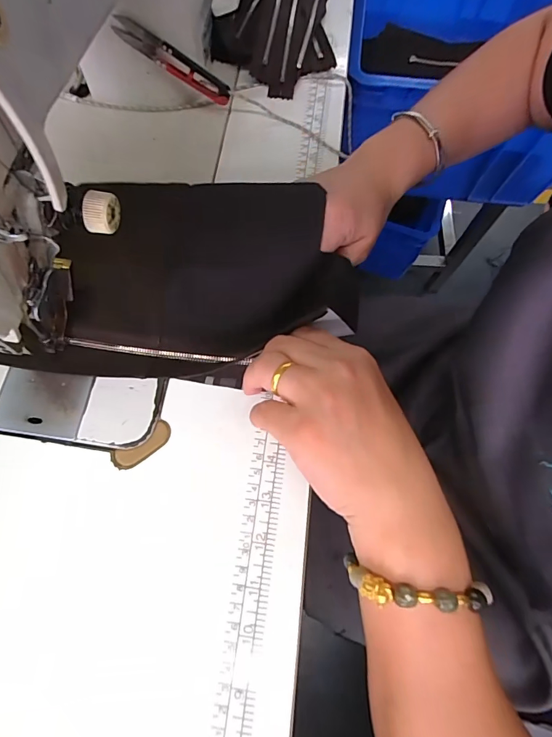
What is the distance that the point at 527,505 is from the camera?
0.269 metres

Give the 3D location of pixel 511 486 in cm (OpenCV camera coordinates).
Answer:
(15.1, 7.5, 28.2)

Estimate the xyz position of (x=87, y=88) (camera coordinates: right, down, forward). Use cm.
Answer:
(-18.6, -27.6, 38.1)

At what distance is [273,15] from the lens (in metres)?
0.423

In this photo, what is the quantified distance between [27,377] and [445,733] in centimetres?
32.3

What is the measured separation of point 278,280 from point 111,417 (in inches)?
6.13

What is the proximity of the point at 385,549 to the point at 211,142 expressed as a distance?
1.259 ft

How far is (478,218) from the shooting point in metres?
0.937

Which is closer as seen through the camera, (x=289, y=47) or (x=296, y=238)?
(x=296, y=238)

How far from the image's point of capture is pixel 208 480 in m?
0.292

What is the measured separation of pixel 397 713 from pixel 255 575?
3.79 inches

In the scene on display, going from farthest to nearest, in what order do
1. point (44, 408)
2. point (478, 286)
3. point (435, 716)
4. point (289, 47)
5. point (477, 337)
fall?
1. point (478, 286)
2. point (289, 47)
3. point (477, 337)
4. point (44, 408)
5. point (435, 716)

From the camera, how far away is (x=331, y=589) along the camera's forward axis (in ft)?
1.155

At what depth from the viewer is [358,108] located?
54.5cm

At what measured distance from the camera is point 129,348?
1.002ft

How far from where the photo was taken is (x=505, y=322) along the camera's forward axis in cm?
30.2

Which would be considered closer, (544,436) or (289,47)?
(544,436)

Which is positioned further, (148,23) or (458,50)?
(458,50)

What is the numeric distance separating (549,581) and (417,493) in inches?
3.99

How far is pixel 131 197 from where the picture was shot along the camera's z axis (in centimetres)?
32.2

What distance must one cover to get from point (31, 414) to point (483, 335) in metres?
0.338

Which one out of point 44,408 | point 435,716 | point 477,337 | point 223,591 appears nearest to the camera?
point 435,716

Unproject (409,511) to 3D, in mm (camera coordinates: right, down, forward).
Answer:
(67, 72, 218)
